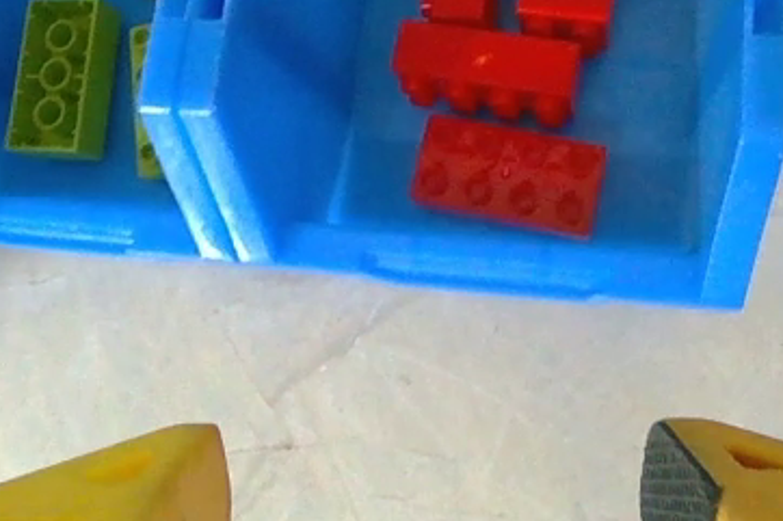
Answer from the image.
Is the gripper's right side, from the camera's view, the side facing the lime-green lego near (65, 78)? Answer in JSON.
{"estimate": "no"}
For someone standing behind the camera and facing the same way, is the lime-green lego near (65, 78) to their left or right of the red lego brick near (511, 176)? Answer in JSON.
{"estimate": "left"}
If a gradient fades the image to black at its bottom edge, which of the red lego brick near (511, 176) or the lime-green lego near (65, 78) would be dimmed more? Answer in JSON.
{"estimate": "the red lego brick"}
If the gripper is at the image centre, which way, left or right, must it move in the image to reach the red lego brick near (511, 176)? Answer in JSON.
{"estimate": "right"}
